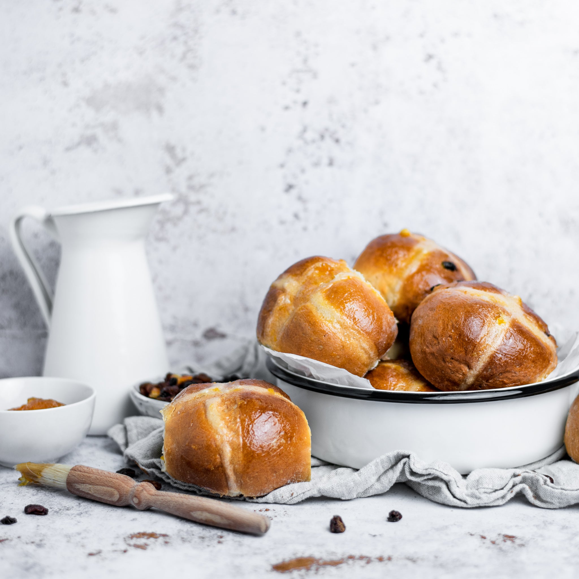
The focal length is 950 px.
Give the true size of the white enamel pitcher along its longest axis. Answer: 16.2cm
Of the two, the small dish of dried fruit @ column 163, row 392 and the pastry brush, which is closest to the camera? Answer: the pastry brush
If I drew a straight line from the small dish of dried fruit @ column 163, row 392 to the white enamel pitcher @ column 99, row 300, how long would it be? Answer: 8.4cm
